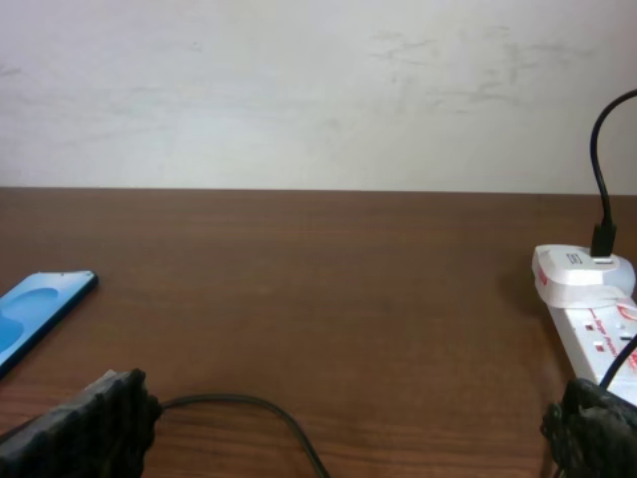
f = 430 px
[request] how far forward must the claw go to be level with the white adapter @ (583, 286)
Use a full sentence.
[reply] Ignoring sideways offset, the white adapter @ (583, 286) is ahead of the fingertips along the tool axis by 8.6 inches.
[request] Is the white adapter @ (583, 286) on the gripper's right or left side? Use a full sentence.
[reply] Relative to my fingers, the white adapter @ (583, 286) is on my right.
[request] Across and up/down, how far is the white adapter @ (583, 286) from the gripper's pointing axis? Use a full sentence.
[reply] The alignment correction needed for the white adapter @ (583, 286) in the end effector's frame is 6.9 inches to the right and 4.1 inches down.
